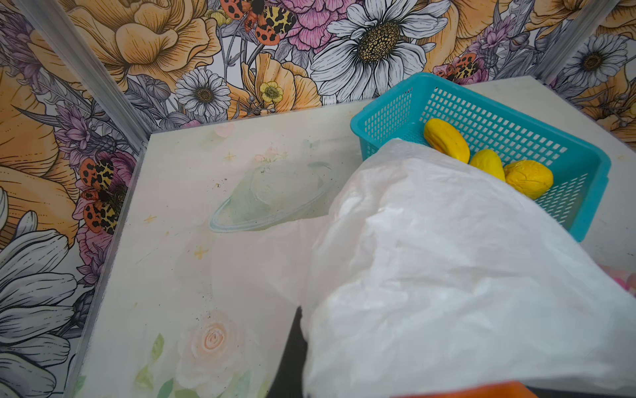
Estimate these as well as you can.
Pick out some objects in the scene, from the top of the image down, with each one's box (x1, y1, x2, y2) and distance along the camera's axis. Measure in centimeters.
teal plastic basket: [350, 73, 611, 241], 47.7 cm
yellow fruit: [424, 118, 470, 163], 47.7 cm
yellow fruit: [469, 149, 506, 182], 42.8 cm
yellow fruit: [504, 160, 554, 200], 39.2 cm
clear plastic lid: [210, 160, 334, 232], 47.0 cm

